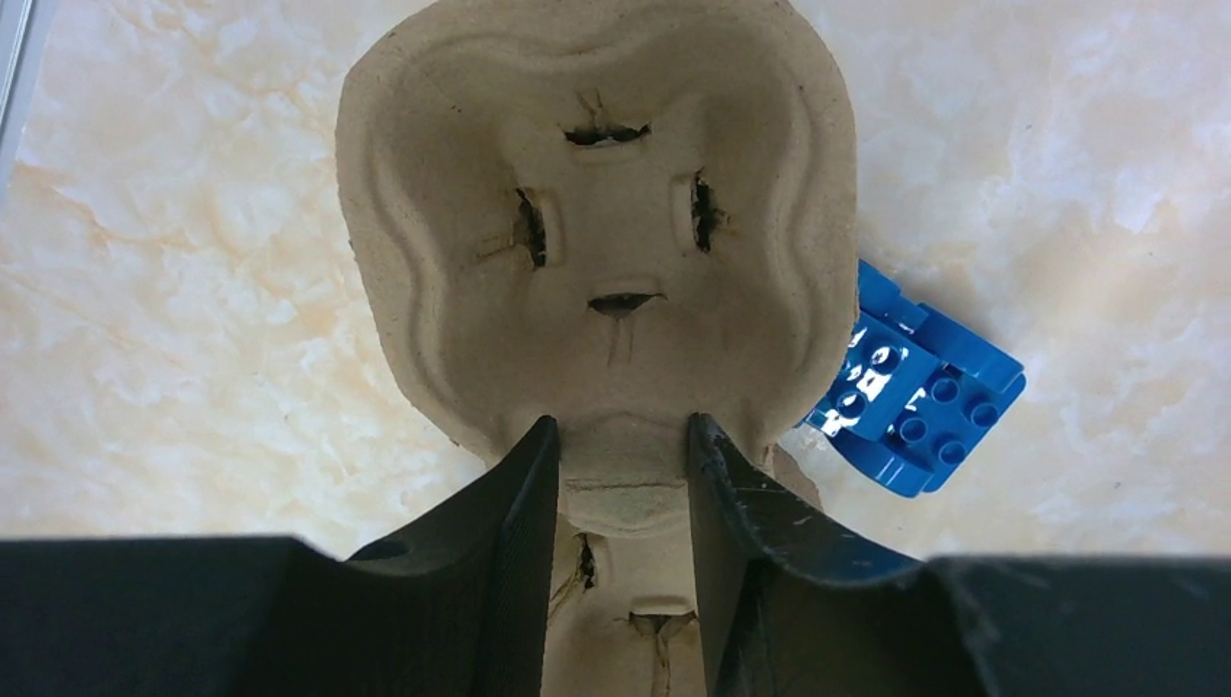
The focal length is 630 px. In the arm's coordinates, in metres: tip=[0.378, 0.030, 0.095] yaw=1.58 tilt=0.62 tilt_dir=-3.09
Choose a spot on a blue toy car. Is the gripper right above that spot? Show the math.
Blue toy car: at (925, 388)
Going straight down, the gripper lands at: (625, 430)
Offset right in the image ≈ 0.092 m
Offset up in the image ≈ -0.005 m, ignoring height (the point only appears above the landing spot because of the viewpoint)
Image right, in the arm's axes = (cos(yaw), sin(yaw)) = (cos(1.58), sin(1.58)) = (-0.009, 1.000)
Image up, in the arm's axes = (-sin(yaw), cos(yaw)) = (-1.000, -0.009)
Move = offset right · image right + offset up · image up = 0.092 · (-0.009, 1.000) + (-0.005) · (-1.000, -0.009) = (0.004, 0.092) m
Target = tip + move = (0.378, 0.030) + (0.004, 0.092) = (0.382, 0.122) m
Length of the move = √(0.004² + 0.092²) = 0.092 m
Lined up (within 0.02 m)? 0.092 ≥ 0.02, so no
